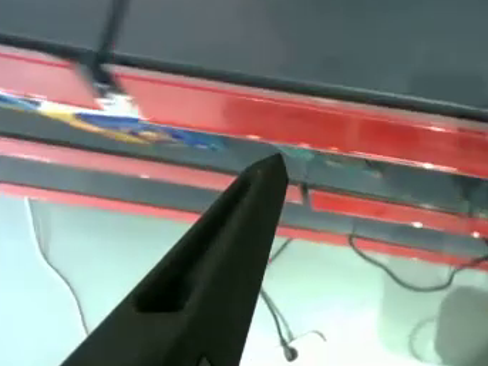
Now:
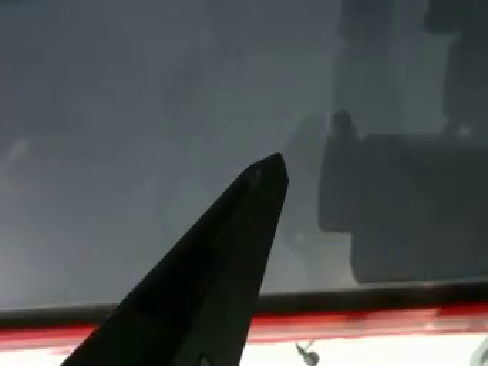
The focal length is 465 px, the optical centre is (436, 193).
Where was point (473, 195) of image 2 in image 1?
out of view
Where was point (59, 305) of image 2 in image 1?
[310, 78]
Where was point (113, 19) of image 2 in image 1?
out of view
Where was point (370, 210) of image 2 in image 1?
out of view
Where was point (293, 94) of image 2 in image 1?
out of view
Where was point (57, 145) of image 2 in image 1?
out of view
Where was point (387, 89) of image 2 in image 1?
out of view
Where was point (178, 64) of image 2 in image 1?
out of view
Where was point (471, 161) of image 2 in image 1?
out of view
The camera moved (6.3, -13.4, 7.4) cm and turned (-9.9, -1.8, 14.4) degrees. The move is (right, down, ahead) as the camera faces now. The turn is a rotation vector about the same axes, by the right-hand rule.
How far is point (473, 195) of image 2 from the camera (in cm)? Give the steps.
Same point in image 1: out of view, so can't triangulate
Depth ≈ 16.9 cm
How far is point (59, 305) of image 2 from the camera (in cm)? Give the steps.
Same point in image 1: (310, 78)
Lens distortion: too large to triangulate
Depth ≈ 17.8 cm
